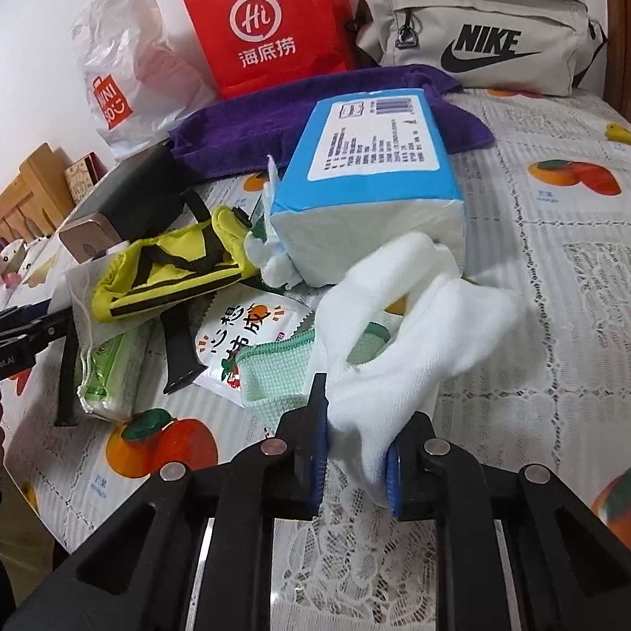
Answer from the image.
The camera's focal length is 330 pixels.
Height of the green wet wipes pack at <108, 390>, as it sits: 3cm
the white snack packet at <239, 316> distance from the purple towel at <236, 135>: 31cm
